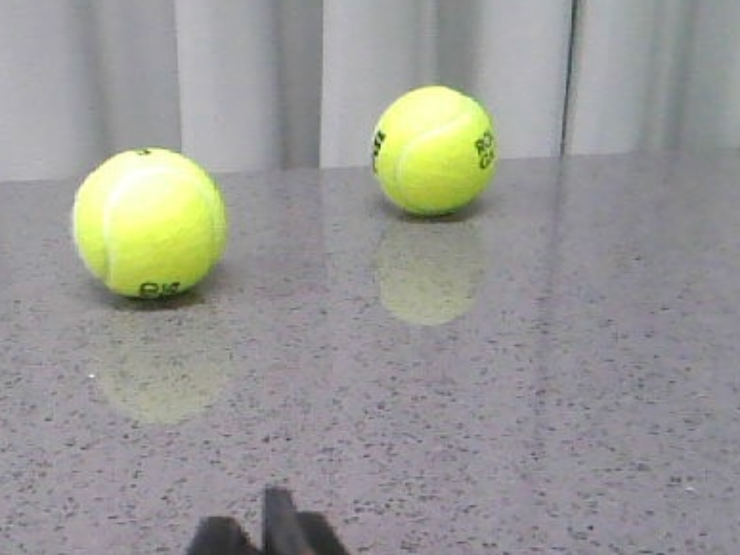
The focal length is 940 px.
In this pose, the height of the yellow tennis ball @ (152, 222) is 2.5 inches.
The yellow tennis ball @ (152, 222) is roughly 2.6 inches across.
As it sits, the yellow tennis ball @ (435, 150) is 2.4 inches tall.
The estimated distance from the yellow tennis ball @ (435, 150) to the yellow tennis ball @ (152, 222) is 6.9 inches.
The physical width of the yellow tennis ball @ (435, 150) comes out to 2.6 inches.
